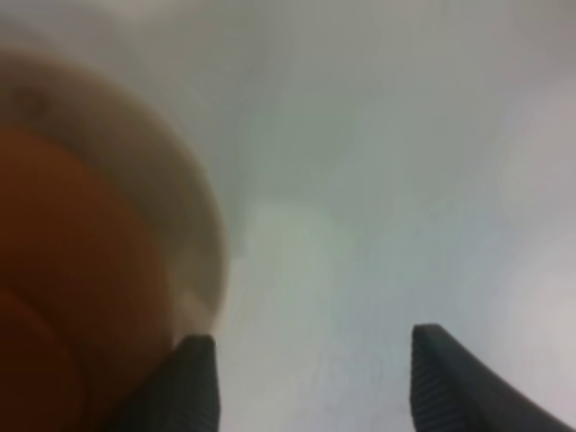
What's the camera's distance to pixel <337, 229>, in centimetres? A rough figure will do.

Around 17 centimetres.

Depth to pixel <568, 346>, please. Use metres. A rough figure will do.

Around 0.21 metres.

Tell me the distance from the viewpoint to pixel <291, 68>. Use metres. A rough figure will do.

Around 0.16 metres.

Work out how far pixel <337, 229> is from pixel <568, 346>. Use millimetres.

Around 115 millimetres.

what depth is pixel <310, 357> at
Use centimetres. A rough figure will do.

Around 18 centimetres.

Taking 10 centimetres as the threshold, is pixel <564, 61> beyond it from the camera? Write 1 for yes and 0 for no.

1

